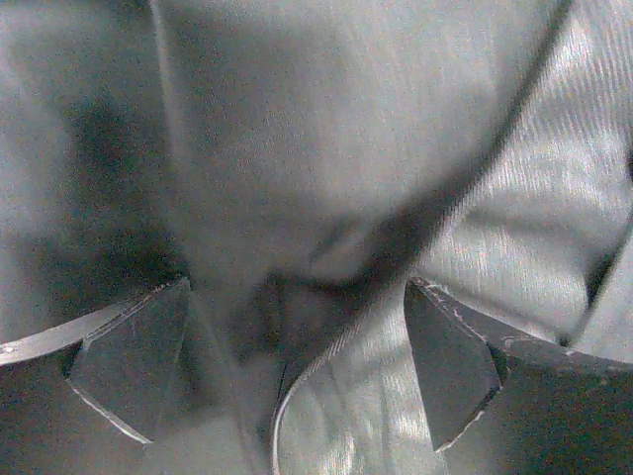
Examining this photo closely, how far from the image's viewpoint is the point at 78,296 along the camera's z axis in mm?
133

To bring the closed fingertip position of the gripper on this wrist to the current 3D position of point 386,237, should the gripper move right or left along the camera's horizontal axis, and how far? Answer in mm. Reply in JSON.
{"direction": "right", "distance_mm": 37}

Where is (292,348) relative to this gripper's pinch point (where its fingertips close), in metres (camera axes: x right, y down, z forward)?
(-0.002, 0.029, 0.014)

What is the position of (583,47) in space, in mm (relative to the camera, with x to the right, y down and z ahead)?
(104, -73, 146)

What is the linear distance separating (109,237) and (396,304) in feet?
0.373

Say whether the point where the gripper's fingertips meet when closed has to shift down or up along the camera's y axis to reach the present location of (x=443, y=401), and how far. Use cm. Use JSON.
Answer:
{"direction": "down", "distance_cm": 2.7}

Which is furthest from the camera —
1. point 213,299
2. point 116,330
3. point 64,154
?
point 213,299

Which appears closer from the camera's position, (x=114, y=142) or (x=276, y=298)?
(x=114, y=142)

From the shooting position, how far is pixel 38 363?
6.9 cm

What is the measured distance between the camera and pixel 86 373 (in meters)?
0.082

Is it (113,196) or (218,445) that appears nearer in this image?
(113,196)

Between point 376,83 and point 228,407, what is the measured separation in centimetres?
14.2

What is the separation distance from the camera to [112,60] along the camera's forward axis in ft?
0.369

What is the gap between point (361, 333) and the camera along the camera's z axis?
6.56 inches

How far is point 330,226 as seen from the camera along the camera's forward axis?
150 millimetres

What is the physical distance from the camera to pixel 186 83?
12.0 cm

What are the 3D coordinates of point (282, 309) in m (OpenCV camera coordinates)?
(-0.011, 0.028, 0.159)

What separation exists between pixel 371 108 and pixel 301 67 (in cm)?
2.9

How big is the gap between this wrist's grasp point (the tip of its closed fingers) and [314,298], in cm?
1.5

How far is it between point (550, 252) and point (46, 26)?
0.701 ft

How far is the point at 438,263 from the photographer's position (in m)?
0.163

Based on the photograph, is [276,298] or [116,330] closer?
[116,330]

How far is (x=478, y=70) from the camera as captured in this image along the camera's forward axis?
14.1 centimetres

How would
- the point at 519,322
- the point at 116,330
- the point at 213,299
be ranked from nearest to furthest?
1. the point at 116,330
2. the point at 213,299
3. the point at 519,322

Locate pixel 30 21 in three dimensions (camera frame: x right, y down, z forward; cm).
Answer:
(-7.5, -5.9, 10.4)

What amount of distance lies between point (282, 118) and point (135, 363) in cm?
8.8

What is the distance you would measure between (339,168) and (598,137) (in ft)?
0.412
